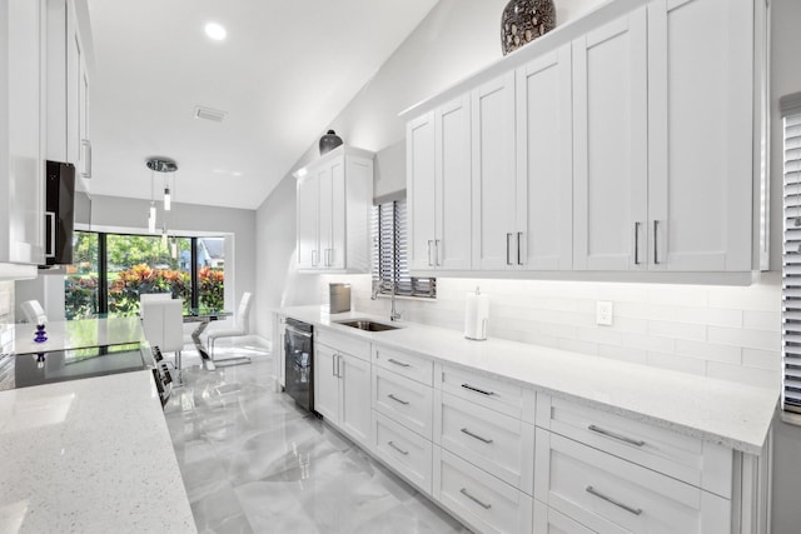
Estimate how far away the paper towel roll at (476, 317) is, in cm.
245.9
